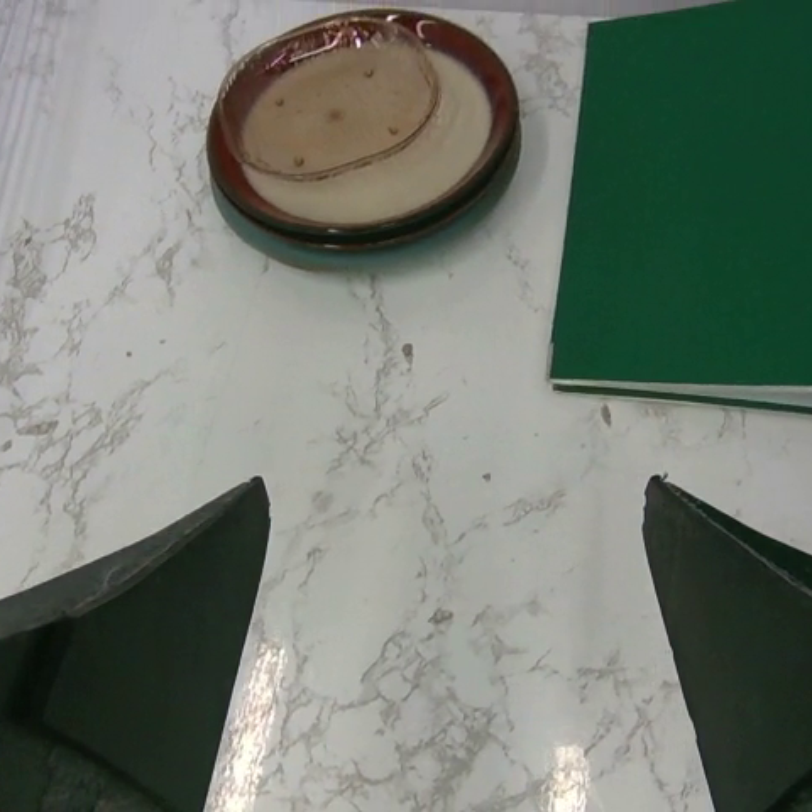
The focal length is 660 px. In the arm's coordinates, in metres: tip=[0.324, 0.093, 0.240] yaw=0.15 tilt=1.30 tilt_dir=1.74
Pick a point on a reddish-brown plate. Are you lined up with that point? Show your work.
Reddish-brown plate: at (440, 34)
Where the gripper would land, going straight down: (486, 624)
Error right in the image: about -0.021 m
Error up in the image: about 0.391 m
Image right, in the arm's axes = (cos(yaw), sin(yaw)) = (cos(0.15), sin(0.15)) = (0.989, 0.149)
Image up, in the arm's axes = (-sin(yaw), cos(yaw)) = (-0.149, 0.989)
Move = error right * image right + error up * image up = -0.021 * (0.989, 0.149) + 0.391 * (-0.149, 0.989) = (-0.079, 0.384) m
Goal = tip + move = (0.324, 0.093) + (-0.079, 0.384) = (0.245, 0.477) m
Length of the move = sqrt((-0.079)^2 + 0.384^2) = 0.392 m
Lined up (within 0.02 m)? 0.392 >= 0.02, so no
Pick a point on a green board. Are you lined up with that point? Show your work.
Green board: at (787, 219)
Where the gripper would land, going straight down: (486, 624)
Error right in the image: about 0.187 m
Error up in the image: about 0.223 m
Image right, in the arm's axes = (cos(yaw), sin(yaw)) = (cos(0.15), sin(0.15)) = (0.989, 0.149)
Image up, in the arm's axes = (-sin(yaw), cos(yaw)) = (-0.149, 0.989)
Move = error right * image right + error up * image up = 0.187 * (0.989, 0.149) + 0.223 * (-0.149, 0.989) = (0.152, 0.248) m
Goal = tip + move = (0.324, 0.093) + (0.152, 0.248) = (0.476, 0.341) m
Length of the move = sqrt(0.152^2 + 0.248^2) = 0.291 m
Lined up (within 0.02 m)? 0.291 >= 0.02, so no
